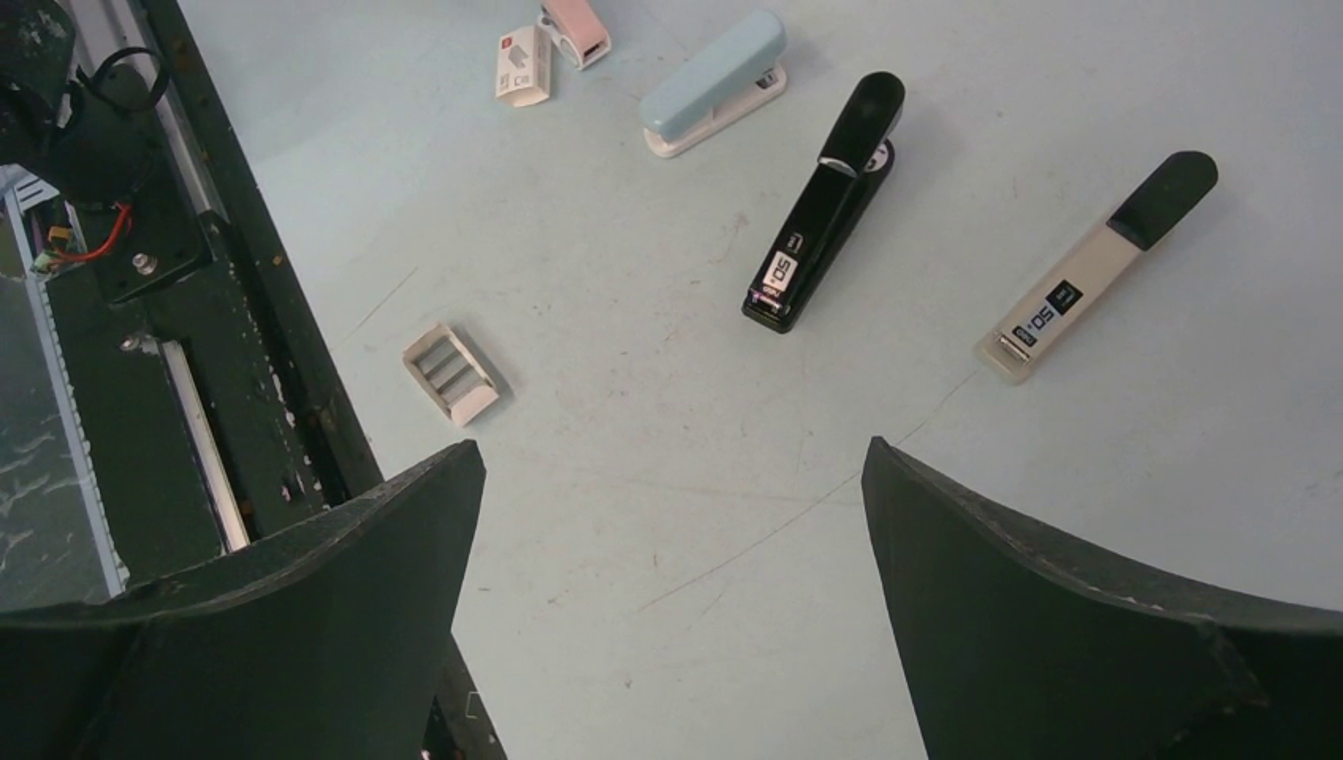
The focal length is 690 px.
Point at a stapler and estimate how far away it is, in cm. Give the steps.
Pixel: (729, 79)
Endpoints: (646, 137), (787, 39)
Apparent size = sqrt((787 - 646)^2 + (137 - 39)^2) = 172 px
Physical size ≈ 10.5 cm
Depth = focal length * physical size / apparent size = 690 * 10.5 / 172 = 42.1 cm
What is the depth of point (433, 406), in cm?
41.1
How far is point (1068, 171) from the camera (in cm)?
43.2
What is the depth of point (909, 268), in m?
0.417
